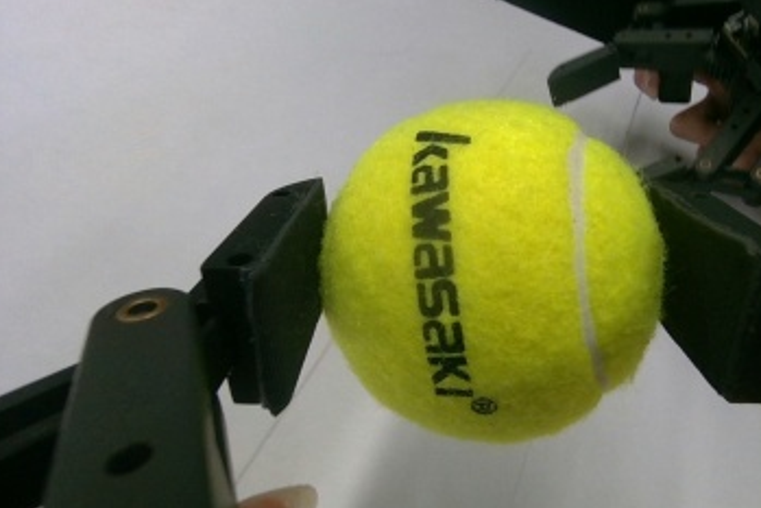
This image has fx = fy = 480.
What's the tennis ball's width? (Unit: centimeters) Round it.
5
